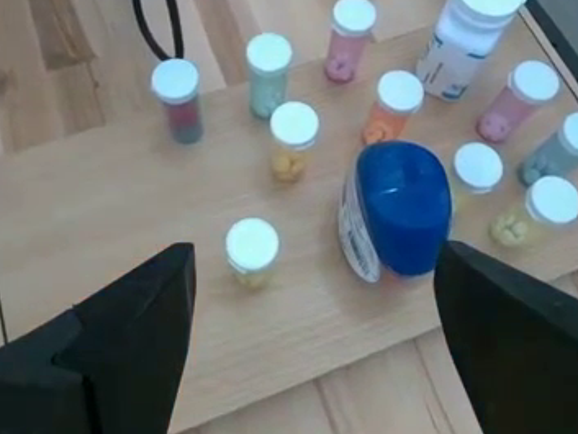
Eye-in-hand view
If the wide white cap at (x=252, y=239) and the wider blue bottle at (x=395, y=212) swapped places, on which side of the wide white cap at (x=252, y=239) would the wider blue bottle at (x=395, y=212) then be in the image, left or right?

Left.

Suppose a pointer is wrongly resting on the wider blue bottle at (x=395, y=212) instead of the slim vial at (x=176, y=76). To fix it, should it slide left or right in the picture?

Left.

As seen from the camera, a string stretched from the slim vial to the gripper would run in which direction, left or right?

Right.

